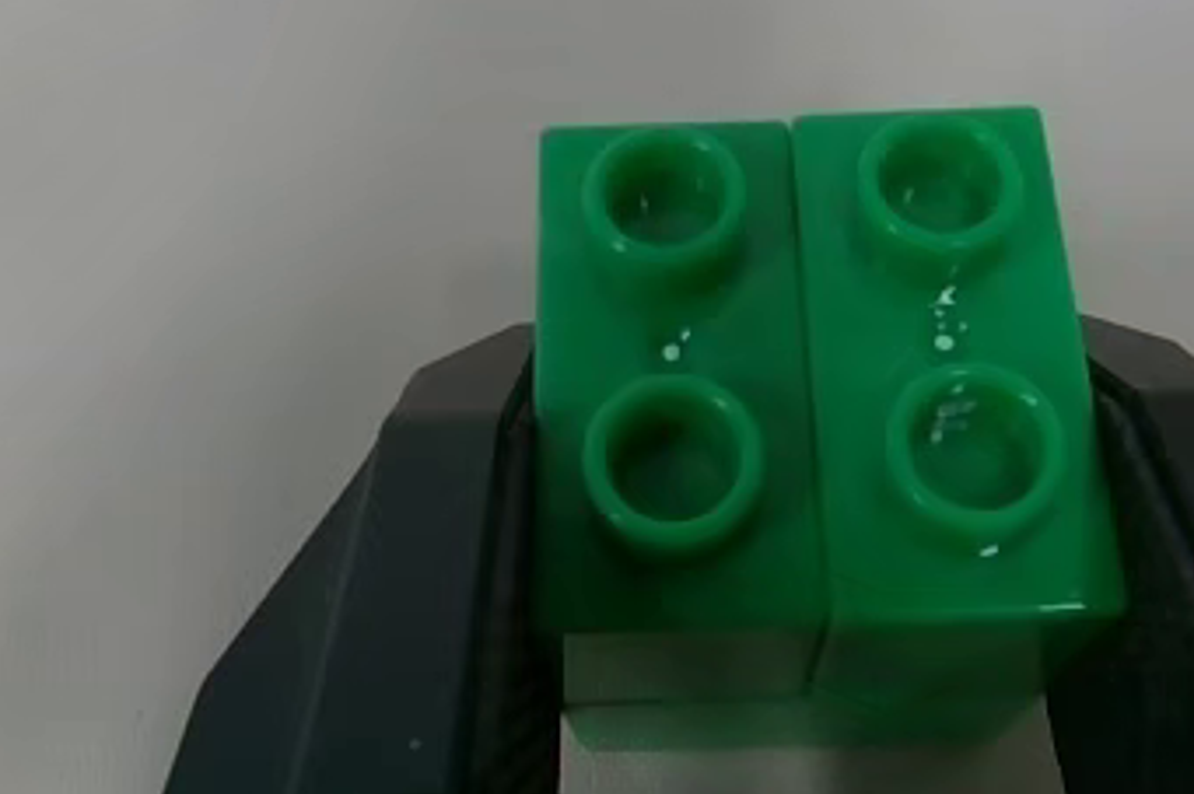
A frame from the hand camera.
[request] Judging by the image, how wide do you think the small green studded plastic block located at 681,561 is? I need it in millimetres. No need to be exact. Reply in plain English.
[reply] The small green studded plastic block located at 681,561: about 15 millimetres.
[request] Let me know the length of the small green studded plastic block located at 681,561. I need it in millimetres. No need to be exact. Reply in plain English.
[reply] I'd put the small green studded plastic block located at 681,561 at 35 millimetres.
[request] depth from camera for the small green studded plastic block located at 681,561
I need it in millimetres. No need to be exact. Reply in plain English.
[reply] Approximately 75 millimetres.
